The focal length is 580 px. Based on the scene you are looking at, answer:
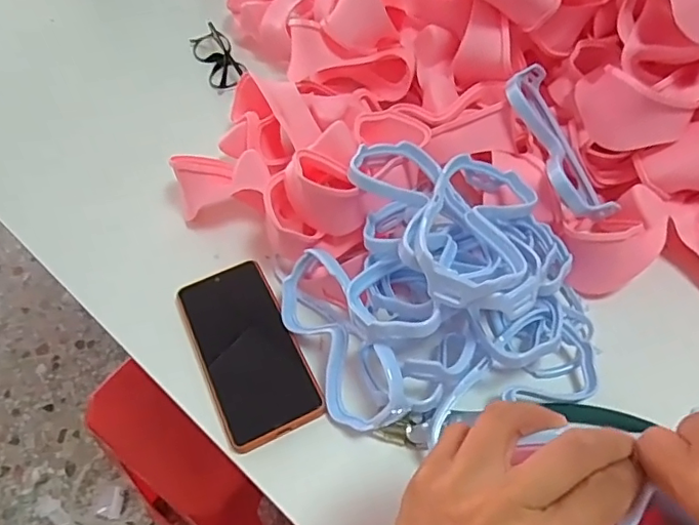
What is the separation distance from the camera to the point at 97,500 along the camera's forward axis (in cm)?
118.7

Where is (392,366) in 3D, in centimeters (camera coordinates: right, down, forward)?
(3.0, 7.2, 40.1)

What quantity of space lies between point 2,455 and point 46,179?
3.030 ft

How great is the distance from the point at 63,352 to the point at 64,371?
2.29 inches

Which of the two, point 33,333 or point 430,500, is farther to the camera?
point 33,333

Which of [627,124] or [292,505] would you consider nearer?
[292,505]

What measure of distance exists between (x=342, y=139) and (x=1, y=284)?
1.457 meters

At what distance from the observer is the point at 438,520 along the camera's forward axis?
0.217 metres

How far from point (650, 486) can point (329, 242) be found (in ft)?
1.047

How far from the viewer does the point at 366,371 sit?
0.448 m

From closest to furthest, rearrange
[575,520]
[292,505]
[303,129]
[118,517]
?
1. [575,520]
2. [292,505]
3. [303,129]
4. [118,517]

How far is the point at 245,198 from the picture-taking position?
0.593 metres

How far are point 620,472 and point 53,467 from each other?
1.308 m

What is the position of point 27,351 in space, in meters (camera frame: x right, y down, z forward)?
(-0.796, 0.219, 1.421)

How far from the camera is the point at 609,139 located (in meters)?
0.504

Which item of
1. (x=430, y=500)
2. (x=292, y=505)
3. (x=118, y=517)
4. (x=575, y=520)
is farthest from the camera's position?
(x=118, y=517)

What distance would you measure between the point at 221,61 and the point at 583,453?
656 mm

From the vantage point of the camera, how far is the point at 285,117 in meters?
0.559

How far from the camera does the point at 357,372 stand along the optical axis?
455 millimetres

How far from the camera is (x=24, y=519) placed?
1186 mm

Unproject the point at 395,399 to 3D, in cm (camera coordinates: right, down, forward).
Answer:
(3.2, 9.5, 39.8)

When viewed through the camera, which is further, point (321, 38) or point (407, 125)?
point (321, 38)

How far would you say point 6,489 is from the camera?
1.229m
